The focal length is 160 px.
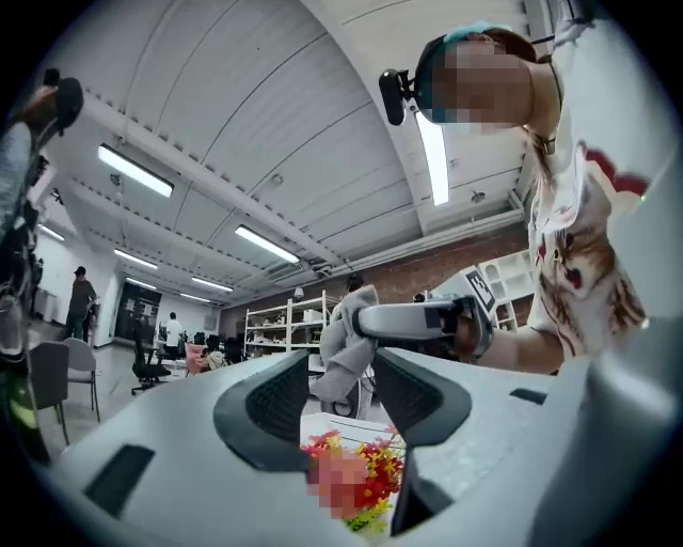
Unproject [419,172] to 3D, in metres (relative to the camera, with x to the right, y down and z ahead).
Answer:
(1.004, -1.298, 1.823)

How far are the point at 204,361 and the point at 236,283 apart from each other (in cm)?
271.0

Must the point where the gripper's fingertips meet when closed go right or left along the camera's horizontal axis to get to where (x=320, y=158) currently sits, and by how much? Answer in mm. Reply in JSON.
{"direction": "left", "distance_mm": 278}

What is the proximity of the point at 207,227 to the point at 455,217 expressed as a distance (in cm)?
463.5

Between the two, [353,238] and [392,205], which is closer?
[392,205]

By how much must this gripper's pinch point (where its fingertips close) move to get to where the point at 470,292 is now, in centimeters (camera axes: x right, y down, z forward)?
(13.4, -2.9, 4.4)

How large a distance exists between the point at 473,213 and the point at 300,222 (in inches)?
125.99

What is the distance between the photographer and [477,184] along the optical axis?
1.886 m

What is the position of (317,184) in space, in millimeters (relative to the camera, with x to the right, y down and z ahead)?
(-351, -1151, 1982)

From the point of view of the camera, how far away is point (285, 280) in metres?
4.147

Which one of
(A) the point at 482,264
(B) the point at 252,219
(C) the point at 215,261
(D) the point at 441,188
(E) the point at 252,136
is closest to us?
(E) the point at 252,136

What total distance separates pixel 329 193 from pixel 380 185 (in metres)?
0.724

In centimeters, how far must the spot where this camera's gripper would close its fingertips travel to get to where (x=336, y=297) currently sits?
367.3

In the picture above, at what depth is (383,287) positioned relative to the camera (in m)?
3.195

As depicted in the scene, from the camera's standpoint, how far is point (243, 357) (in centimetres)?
391.0

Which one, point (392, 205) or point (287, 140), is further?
point (392, 205)

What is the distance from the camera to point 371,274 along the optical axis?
3.433 metres

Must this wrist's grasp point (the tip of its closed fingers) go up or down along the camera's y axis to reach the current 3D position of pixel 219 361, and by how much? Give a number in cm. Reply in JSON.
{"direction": "down", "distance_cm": 187.2}

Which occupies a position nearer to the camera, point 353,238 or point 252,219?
point 252,219

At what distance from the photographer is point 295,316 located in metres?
3.811

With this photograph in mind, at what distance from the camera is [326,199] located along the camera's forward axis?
2.237 meters

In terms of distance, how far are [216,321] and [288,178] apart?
18.630ft

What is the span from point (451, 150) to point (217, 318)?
24.541ft

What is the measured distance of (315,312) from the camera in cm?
330.9

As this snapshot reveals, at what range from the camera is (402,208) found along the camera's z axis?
2.410 m

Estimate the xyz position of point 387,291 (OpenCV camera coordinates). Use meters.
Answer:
(0.876, 0.409, 3.130)

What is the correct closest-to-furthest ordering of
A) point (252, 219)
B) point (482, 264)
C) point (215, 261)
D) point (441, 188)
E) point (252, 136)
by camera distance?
point (252, 136)
point (441, 188)
point (482, 264)
point (252, 219)
point (215, 261)
